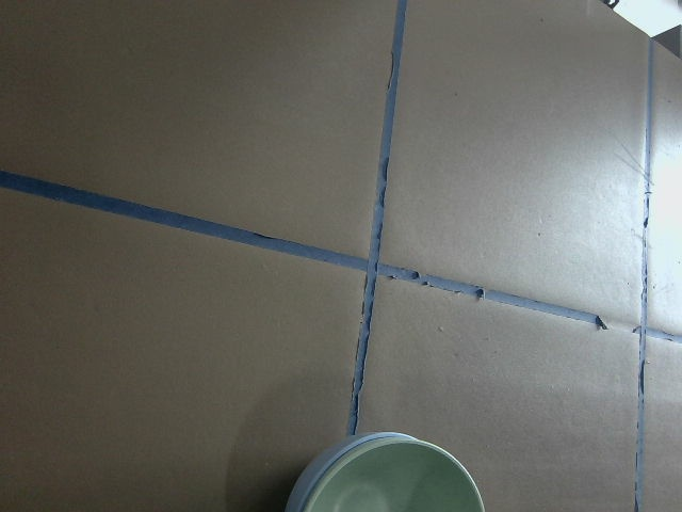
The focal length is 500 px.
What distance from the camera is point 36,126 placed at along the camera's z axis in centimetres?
30.6

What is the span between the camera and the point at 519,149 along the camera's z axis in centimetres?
51.9

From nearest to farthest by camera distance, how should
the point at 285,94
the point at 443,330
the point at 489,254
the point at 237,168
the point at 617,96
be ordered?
the point at 237,168 → the point at 285,94 → the point at 443,330 → the point at 489,254 → the point at 617,96

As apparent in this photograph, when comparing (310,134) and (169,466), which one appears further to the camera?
(310,134)

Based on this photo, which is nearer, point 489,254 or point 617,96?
point 489,254

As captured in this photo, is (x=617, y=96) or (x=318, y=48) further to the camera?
(x=617, y=96)

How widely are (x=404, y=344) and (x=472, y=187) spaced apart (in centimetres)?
17.0

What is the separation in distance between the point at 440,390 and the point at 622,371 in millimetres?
270

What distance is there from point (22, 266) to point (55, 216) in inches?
1.40

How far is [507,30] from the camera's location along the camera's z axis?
0.529m

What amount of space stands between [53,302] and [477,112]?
1.327 ft

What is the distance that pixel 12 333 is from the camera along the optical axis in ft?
0.950

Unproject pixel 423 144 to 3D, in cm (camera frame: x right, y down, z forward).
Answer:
(7.5, -10.5, 45.6)

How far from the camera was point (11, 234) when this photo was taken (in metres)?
0.294

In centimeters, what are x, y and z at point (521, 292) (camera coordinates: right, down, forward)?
(18.2, 3.4, 50.0)

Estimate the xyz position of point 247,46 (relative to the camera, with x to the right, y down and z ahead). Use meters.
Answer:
(-0.072, -0.163, 0.380)

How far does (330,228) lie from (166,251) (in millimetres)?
128

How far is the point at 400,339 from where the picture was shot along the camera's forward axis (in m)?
0.423

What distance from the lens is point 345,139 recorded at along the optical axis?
0.415 m

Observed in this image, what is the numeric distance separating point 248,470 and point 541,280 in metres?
0.345

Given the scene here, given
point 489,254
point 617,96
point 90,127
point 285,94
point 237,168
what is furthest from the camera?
point 617,96

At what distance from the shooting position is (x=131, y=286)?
324mm

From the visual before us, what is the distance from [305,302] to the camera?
15.09 inches
